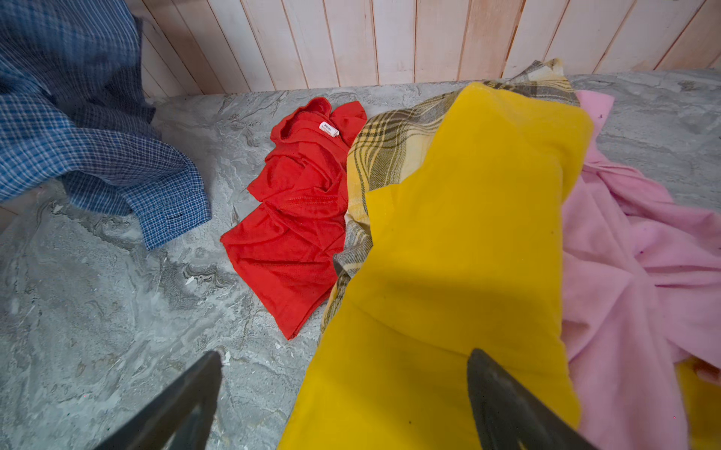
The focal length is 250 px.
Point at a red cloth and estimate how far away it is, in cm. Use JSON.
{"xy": [284, 244], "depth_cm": 32.7}
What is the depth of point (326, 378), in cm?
16.8
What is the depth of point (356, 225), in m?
0.225
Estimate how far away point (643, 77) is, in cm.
33.2
